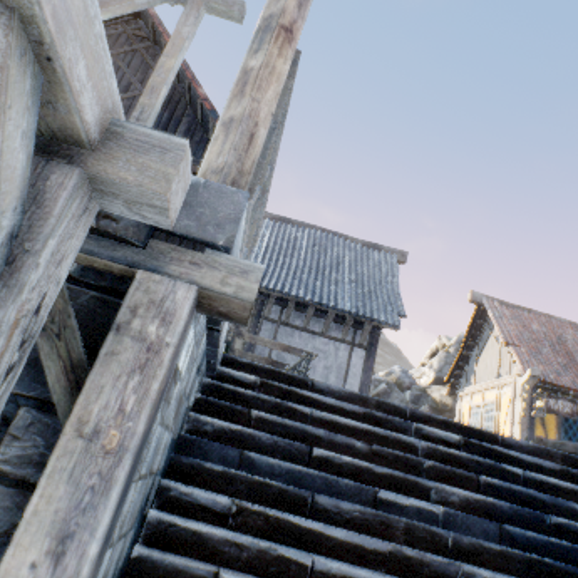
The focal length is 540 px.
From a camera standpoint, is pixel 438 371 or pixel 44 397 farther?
pixel 438 371

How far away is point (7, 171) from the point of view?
1213 millimetres

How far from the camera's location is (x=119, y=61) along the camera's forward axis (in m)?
9.17

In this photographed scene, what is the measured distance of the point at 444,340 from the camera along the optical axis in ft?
85.3

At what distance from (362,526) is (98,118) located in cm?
397

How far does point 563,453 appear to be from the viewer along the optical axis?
6.44m

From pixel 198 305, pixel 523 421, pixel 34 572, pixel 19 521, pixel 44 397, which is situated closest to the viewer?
pixel 34 572

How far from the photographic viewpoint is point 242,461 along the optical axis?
15.6 ft

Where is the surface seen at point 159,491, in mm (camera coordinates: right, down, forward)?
(-918, 1402, 4130)

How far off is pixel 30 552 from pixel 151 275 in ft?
3.24

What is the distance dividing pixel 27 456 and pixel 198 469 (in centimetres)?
256

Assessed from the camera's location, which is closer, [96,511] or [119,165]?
[119,165]

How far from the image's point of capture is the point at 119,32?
367 inches

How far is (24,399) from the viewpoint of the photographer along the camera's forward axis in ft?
6.84

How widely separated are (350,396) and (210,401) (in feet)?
5.70

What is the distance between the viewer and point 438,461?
572cm

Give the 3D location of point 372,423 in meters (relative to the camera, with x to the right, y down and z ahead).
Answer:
(0.90, 1.37, 5.98)

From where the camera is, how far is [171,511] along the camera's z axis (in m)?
4.11

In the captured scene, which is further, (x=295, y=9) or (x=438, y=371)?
(x=438, y=371)

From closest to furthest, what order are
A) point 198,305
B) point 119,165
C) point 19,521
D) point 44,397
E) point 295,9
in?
point 119,165 → point 19,521 → point 44,397 → point 198,305 → point 295,9

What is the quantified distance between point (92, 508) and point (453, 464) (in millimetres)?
4611

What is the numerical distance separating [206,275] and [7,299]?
1.01 meters

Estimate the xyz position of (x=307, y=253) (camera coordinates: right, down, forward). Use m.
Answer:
(0.53, -1.10, 15.32)
